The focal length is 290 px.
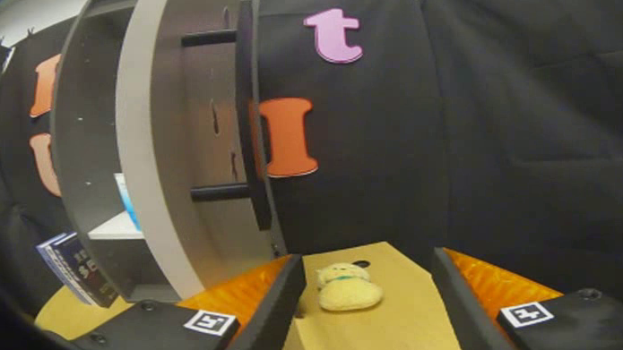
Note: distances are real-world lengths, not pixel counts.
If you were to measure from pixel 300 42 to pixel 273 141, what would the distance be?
424 mm

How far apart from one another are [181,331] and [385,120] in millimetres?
1054

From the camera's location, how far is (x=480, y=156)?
0.929 m

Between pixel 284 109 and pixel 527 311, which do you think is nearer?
pixel 527 311

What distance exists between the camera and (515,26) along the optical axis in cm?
67.3

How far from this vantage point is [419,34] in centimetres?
101.0

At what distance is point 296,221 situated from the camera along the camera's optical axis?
3.376 ft

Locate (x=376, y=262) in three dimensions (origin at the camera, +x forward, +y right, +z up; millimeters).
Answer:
(854, 192, -314)

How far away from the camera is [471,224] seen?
99.2 centimetres

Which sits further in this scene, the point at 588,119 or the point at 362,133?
the point at 362,133

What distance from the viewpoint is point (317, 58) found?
974 millimetres

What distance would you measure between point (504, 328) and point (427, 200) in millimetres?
1103

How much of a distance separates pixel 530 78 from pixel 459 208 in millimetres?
627

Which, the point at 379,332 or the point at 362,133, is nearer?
the point at 379,332

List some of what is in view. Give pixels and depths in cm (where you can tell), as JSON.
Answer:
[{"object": "white shelf", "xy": [116, 227], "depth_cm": 55.8}, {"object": "grey cabinet", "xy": [88, 120]}, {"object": "long dark handle", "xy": [246, 120]}, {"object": "small yellow plush toy", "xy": [348, 286], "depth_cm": 64.3}]

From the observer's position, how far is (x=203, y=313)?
0.086 m

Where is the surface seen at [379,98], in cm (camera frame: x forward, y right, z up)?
(102.5, 24.5, 32.6)

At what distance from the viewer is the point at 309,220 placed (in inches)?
40.82
